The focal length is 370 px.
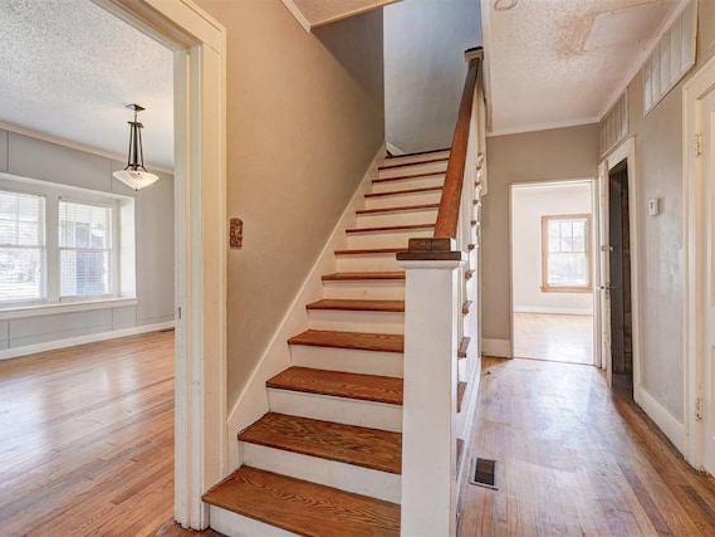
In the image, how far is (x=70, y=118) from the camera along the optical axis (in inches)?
152

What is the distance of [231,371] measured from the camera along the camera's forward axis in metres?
1.67

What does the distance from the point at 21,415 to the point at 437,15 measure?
611cm

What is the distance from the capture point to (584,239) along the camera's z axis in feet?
25.9

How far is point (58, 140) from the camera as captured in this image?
444cm

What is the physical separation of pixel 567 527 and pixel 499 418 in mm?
1068

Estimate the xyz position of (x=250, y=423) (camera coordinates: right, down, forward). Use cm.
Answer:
(-51, 74, 176)

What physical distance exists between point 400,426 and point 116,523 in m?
1.27

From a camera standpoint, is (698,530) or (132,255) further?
(132,255)

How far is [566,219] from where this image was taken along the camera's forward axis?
7.97 metres

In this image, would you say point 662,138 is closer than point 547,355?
Yes

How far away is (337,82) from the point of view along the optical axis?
2.83 m

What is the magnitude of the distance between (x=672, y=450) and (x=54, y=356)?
5727mm

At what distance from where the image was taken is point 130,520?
1556mm

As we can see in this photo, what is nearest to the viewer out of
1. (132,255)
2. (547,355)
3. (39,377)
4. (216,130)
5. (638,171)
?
(216,130)

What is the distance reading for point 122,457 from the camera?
2050mm

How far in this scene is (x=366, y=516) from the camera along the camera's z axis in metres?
1.40

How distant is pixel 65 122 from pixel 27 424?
3.20 m

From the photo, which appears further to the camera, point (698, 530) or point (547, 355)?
point (547, 355)

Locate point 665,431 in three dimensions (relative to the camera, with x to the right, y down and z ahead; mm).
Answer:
(1937, 1031, 2421)

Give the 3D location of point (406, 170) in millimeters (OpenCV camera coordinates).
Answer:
(460, -932, 3559)

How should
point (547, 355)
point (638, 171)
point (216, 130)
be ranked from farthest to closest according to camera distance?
point (547, 355) > point (638, 171) > point (216, 130)

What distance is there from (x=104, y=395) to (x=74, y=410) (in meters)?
0.31
